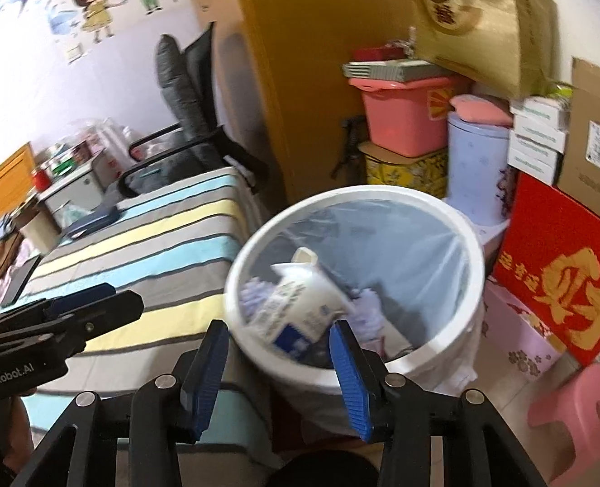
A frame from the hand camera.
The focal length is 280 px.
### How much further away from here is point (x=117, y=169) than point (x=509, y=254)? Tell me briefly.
Compared with point (x=509, y=254), point (x=117, y=169) is farther from the lens by 0.497 m.

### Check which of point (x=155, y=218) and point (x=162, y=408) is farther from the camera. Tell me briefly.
In this photo, of point (x=155, y=218) and point (x=162, y=408), the more distant one is point (x=155, y=218).

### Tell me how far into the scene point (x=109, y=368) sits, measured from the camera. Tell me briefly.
In camera coordinates, point (x=109, y=368) has a depth of 0.205 m.

